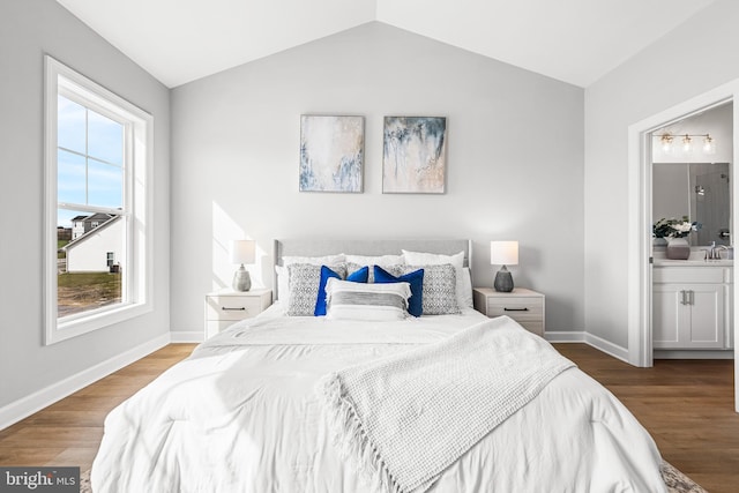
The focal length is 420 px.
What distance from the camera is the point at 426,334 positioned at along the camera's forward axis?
2396 millimetres

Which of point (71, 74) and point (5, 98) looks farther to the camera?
point (71, 74)

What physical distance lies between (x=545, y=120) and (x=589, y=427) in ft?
11.8

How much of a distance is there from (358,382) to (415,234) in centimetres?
285

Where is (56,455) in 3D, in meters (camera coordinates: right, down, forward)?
(-1.61, 1.07, 2.15)

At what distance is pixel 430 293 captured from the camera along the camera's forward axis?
3314 millimetres

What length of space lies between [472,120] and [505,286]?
69.0 inches

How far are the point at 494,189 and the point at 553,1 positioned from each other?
68.3 inches

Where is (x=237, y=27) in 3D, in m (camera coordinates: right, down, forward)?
(-1.17, -1.94, 3.71)

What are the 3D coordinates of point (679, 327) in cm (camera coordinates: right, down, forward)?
(280, 73, 379)

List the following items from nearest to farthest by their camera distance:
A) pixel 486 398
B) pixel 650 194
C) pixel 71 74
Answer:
1. pixel 486 398
2. pixel 71 74
3. pixel 650 194

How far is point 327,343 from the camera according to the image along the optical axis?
2203mm

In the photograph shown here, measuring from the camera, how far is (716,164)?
4387 millimetres

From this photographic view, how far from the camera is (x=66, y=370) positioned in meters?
2.97

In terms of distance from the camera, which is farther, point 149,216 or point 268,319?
point 149,216

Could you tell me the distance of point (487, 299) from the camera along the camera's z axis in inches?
151

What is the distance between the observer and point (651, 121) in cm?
343

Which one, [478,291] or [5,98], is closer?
[5,98]

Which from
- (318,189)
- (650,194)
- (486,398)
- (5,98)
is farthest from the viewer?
(318,189)

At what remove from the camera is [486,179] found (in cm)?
439

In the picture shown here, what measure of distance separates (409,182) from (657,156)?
2.65 meters

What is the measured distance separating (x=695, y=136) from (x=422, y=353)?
172 inches

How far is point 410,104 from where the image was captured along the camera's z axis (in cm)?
436
